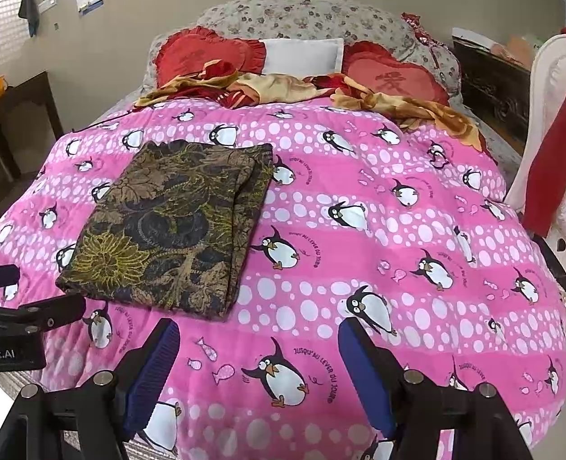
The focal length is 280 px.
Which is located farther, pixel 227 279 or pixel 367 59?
pixel 367 59

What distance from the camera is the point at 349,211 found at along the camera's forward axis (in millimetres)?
346

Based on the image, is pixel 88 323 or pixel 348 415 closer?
pixel 348 415

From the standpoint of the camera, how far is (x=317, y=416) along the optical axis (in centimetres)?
16.6

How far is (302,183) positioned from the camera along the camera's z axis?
37.6 centimetres

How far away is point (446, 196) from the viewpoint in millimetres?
352

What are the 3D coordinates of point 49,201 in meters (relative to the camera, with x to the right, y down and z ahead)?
(-0.404, -0.060, 0.354)

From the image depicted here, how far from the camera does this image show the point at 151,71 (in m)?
0.945

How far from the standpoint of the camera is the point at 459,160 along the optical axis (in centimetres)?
51.0

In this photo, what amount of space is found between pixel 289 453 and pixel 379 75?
3.457 feet

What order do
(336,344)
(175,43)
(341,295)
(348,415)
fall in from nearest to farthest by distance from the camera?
(348,415) < (336,344) < (341,295) < (175,43)

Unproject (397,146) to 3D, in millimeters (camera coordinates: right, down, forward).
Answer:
(196, -143, 427)

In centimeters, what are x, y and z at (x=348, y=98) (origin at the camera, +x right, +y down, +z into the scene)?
(14.7, -29.0, 55.0)

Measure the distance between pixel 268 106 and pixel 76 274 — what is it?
445mm

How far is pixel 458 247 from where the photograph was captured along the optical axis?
0.308 metres

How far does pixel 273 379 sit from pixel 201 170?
270mm

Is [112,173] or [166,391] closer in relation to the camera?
[166,391]

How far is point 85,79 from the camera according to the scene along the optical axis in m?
1.184

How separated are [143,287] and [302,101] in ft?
1.628

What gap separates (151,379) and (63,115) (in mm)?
2083

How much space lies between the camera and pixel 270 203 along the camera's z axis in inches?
13.95

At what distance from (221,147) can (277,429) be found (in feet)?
1.217

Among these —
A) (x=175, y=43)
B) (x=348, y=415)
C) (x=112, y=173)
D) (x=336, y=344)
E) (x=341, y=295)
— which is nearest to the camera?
(x=348, y=415)
